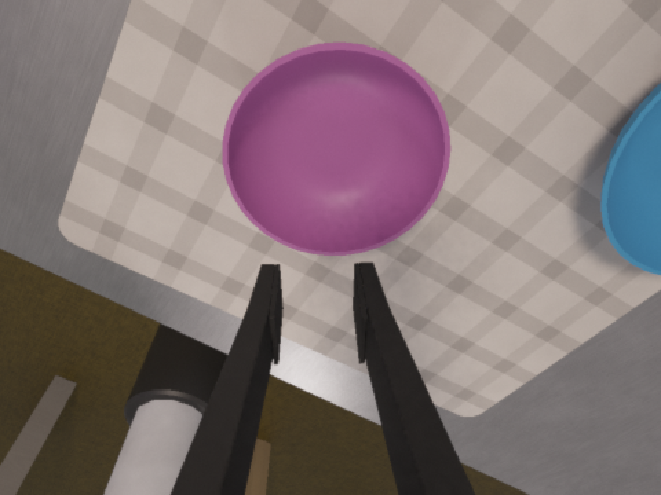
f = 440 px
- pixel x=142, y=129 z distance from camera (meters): 0.267
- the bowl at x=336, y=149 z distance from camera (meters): 0.272
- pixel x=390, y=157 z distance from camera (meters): 0.273
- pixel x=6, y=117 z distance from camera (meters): 0.261
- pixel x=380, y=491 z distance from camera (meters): 2.064
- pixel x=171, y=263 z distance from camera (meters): 0.326
